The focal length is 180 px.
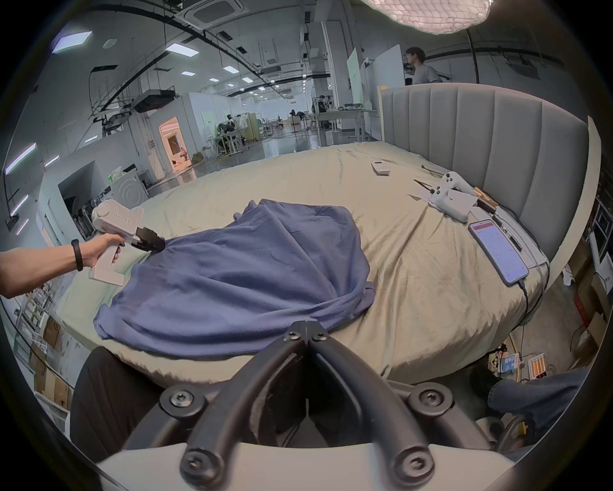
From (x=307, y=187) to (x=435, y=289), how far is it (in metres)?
0.442

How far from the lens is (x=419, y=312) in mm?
192

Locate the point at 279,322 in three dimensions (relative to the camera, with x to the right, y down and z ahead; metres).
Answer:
(-0.030, 0.085, 0.187)

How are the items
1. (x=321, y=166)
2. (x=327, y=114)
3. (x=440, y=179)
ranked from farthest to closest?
(x=327, y=114) → (x=321, y=166) → (x=440, y=179)

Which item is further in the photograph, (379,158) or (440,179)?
(379,158)

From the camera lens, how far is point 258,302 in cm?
22.3

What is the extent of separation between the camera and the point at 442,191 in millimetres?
345

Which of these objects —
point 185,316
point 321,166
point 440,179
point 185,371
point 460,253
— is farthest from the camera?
point 321,166

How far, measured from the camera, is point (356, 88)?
9.400 ft

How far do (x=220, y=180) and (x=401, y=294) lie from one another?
0.903 metres

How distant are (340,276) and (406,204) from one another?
10.94 inches

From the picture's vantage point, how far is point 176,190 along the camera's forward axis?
3.127ft

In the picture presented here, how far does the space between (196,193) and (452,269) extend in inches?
37.54

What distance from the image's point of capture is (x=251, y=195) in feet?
1.836

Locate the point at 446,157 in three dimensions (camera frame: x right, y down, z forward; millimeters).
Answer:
(534, -335, 500)

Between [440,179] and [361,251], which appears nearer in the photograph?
[361,251]

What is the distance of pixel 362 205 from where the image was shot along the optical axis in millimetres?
407

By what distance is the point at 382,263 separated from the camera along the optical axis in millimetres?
264

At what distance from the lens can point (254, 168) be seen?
0.849 metres

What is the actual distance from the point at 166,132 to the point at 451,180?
856.5cm

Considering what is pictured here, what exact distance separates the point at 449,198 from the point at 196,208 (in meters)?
0.783

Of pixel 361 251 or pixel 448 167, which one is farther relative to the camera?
pixel 448 167

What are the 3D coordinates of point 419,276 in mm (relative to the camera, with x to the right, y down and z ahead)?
(168, 46, 233)
